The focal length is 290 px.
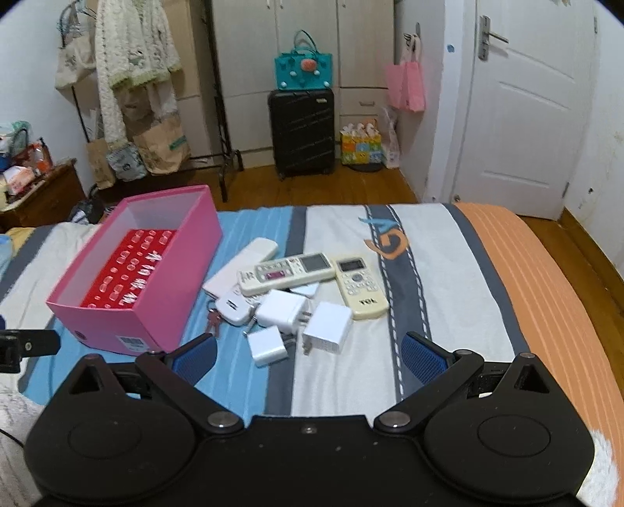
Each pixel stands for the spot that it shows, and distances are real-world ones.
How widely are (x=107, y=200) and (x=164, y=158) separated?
2.023ft

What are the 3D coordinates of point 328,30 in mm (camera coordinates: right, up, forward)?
(101, 1383, 1240)

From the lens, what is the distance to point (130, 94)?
1.295 m

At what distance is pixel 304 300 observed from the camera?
385mm

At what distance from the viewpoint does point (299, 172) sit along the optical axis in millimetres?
1695

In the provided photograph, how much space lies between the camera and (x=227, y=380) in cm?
32.9

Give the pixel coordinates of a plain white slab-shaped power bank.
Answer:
[242,265]

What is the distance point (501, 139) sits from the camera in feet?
3.594

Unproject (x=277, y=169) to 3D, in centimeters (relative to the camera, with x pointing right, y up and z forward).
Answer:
(-20.1, 60.4, 165.3)

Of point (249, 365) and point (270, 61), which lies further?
point (270, 61)

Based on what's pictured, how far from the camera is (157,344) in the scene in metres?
0.314

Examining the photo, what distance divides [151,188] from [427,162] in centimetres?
172.1

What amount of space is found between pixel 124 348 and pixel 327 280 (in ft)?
1.035

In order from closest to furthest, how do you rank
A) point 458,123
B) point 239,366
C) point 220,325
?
point 239,366
point 220,325
point 458,123

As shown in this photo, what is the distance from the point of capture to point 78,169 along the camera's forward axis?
131.4 cm

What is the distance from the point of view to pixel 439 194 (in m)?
1.362

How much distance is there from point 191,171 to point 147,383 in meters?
2.070

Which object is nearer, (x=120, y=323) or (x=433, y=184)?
(x=120, y=323)

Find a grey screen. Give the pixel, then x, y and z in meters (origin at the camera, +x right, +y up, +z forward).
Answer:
[316, 262], at (0.008, 0.013, 0.439)
